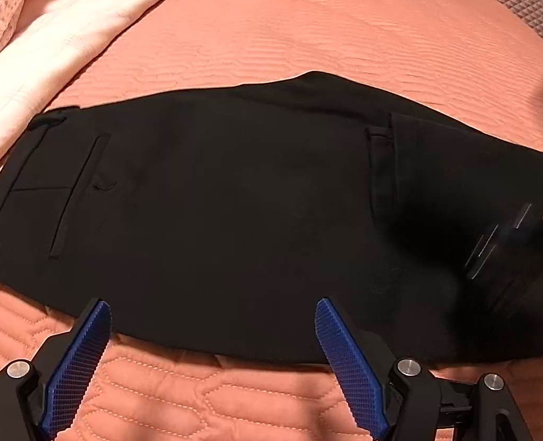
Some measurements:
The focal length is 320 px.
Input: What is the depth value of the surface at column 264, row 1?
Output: 598mm.
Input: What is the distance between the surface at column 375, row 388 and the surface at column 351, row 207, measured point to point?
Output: 170mm.
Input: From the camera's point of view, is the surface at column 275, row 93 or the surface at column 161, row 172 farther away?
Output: The surface at column 275, row 93.
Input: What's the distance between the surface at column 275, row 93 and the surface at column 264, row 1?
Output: 456mm.
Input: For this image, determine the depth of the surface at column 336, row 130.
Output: 281mm.
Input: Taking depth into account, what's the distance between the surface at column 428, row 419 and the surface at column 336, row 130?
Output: 255mm.
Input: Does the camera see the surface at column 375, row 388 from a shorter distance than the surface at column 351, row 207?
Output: Yep.
